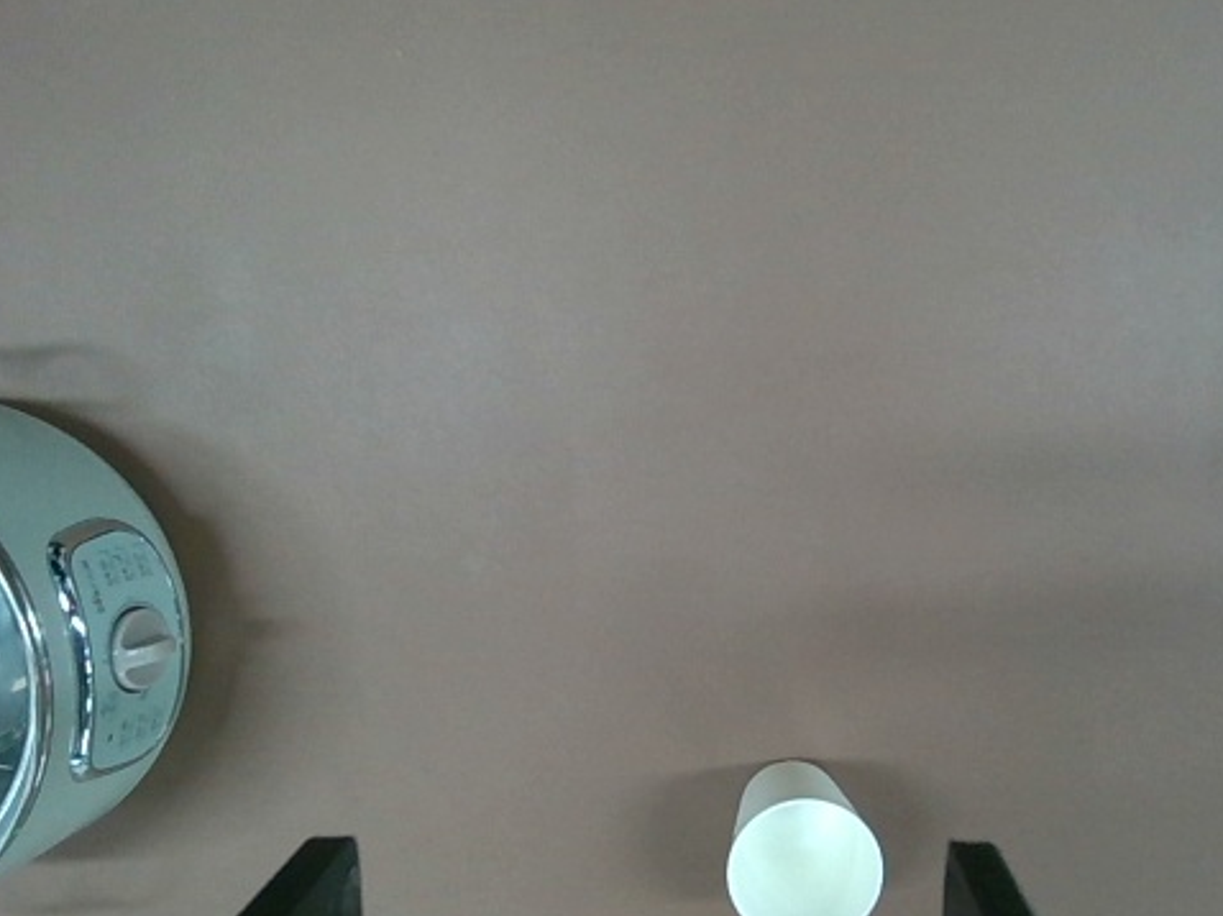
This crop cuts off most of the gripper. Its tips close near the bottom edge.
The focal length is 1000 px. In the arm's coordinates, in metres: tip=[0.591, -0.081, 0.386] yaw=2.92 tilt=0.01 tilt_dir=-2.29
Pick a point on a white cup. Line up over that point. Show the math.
White cup: at (804, 860)
Where the gripper would land: (694, 576)
Gap right in the image ≈ 0.053 m
Gap up in the image ≈ -0.132 m
Image right, in the arm's axes = (cos(yaw), sin(yaw)) = (cos(2.92), sin(2.92)) = (-0.976, 0.220)
Image up, in the arm's axes = (-sin(yaw), cos(yaw)) = (-0.220, -0.976)
Move = gap right × image right + gap up × image up = 0.053 × (-0.976, 0.220) + (-0.132) × (-0.220, -0.976) = (-0.023, 0.140) m
Goal = tip + move = (0.591, -0.081) + (-0.023, 0.140) = (0.568, 0.059) m
Distance to move = √((-0.023)² + 0.140²) = 0.142 m
Lined up to begin with (within 0.02 m)? 0.142 ≥ 0.02, so no
